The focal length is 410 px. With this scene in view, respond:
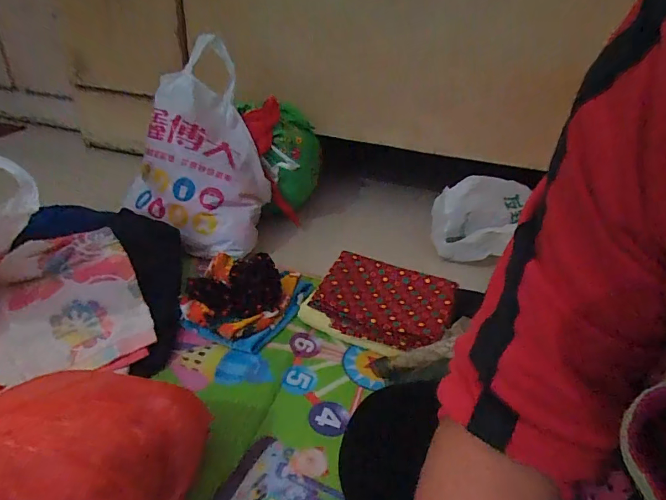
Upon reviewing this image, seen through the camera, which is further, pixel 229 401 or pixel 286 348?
pixel 286 348

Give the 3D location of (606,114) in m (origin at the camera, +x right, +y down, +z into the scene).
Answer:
(0.117, -0.058, 0.174)

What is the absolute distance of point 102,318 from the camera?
2.000ft

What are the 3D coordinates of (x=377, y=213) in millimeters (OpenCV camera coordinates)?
(143, -118, 1309)

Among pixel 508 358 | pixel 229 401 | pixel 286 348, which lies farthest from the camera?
pixel 286 348

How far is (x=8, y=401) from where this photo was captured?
38.3 centimetres

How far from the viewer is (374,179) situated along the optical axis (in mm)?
1213

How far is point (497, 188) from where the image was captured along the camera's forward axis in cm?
96.4

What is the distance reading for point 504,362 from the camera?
263 millimetres

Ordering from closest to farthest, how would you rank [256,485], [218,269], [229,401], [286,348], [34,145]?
[256,485]
[229,401]
[286,348]
[218,269]
[34,145]

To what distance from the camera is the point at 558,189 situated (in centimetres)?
21.3

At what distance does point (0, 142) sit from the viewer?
1.225 meters

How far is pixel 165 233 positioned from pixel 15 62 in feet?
2.961

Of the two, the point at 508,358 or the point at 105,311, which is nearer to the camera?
the point at 508,358

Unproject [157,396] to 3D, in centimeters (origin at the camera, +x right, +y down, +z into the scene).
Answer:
(-18.6, 15.5, 43.1)

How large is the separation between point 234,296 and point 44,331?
26.7cm

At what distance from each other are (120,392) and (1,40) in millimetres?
1288

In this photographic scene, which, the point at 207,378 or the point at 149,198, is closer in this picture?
the point at 207,378

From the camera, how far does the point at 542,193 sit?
26.2 centimetres

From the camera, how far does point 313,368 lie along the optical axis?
657 millimetres

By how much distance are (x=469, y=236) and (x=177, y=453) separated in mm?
732

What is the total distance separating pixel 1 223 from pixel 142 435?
313mm

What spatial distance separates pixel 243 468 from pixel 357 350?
262 millimetres
